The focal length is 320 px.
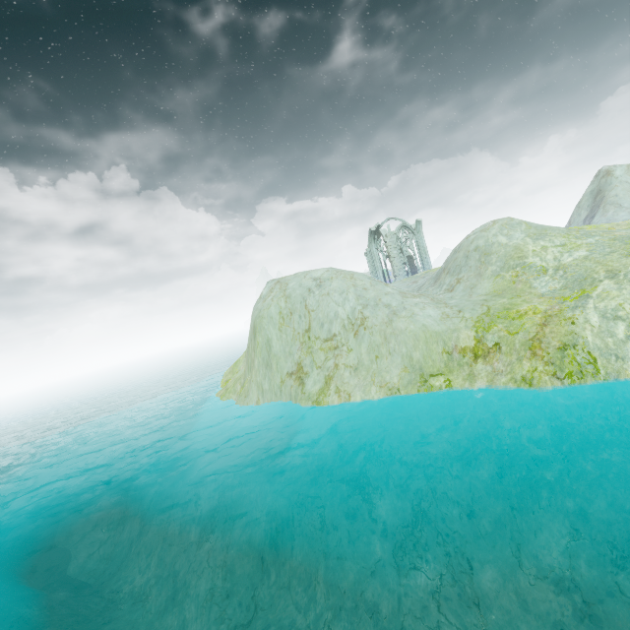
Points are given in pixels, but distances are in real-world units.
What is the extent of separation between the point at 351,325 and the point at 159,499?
1633 cm

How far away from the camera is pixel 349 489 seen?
13.7m

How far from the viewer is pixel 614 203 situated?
47531 millimetres

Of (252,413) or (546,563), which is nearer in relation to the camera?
(546,563)

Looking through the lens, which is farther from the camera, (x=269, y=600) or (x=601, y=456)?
(x=269, y=600)

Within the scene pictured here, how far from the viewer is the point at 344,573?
1176cm

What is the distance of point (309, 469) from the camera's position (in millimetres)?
15648

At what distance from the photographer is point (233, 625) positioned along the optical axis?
12836 millimetres

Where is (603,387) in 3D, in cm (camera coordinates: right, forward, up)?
(1086, 1184, -272)

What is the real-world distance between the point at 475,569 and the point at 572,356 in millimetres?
8764

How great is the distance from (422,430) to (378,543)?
4.87m

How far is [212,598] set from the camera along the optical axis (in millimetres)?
13656

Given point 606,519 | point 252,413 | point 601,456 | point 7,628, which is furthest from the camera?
point 252,413

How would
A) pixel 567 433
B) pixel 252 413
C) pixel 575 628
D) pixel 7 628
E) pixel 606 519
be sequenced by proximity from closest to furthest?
pixel 575 628
pixel 606 519
pixel 567 433
pixel 7 628
pixel 252 413

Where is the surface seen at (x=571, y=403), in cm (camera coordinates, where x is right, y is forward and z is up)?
(980, 1204, -337)

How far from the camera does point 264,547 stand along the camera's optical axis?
1420 cm

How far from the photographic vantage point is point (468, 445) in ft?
42.8

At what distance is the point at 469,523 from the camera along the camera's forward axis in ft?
37.4

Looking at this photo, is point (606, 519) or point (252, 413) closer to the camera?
point (606, 519)

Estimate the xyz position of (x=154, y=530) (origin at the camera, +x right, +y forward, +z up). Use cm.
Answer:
(-950, 1859, -1270)

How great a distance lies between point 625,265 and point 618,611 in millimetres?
13502

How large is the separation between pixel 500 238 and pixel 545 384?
1170 centimetres

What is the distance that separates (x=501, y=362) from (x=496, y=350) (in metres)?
0.64
